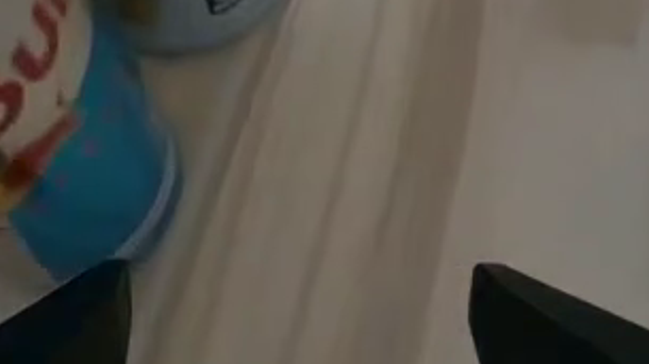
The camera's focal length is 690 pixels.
Q: Looking at this photo, what's the depth of the spot at x=190, y=216?
(A) 71 mm (B) 153 mm
A: (B)
Q: Between the spot at x=113, y=284 and the spot at x=305, y=290, which is further from where the shot was taken?
(A) the spot at x=113, y=284 (B) the spot at x=305, y=290
A: (B)
Q: Find the distance between the spot at x=67, y=328 and the camera.
(A) 159 mm (B) 335 mm (C) 75 mm (D) 705 mm
A: (C)
Q: Can you tell how far the spot at x=475, y=86 is from the camera?
(A) 558 mm (B) 322 mm
A: (B)
Q: What is the direct line distance between the spot at x=305, y=290 and the spot at x=190, y=216?
(A) 70 mm (B) 147 mm
A: (B)
Q: Give me the range from the camera to the spot at x=467, y=35.
(A) 331 mm (B) 609 mm (C) 1121 mm
A: (A)
